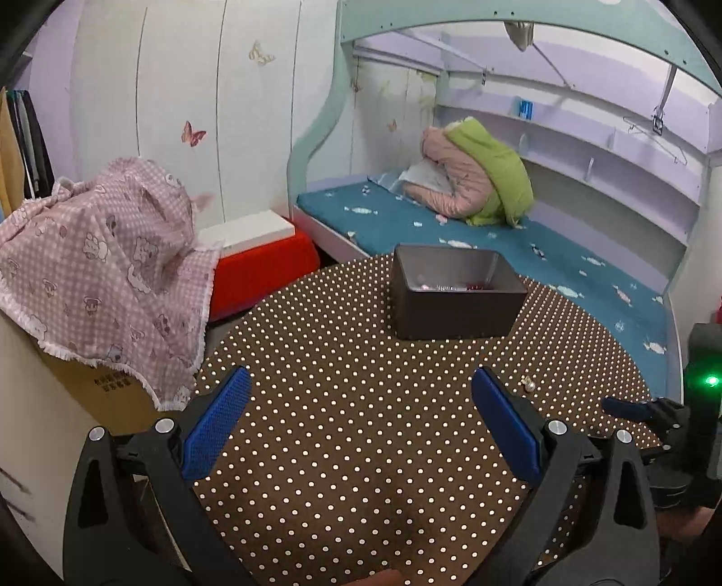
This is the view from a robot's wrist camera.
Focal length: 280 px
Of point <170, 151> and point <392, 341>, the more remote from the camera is point <170, 151>.
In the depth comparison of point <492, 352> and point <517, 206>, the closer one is point <492, 352>.
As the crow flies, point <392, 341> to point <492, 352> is 4.6 inches.
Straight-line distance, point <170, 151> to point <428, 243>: 49.5 inches.
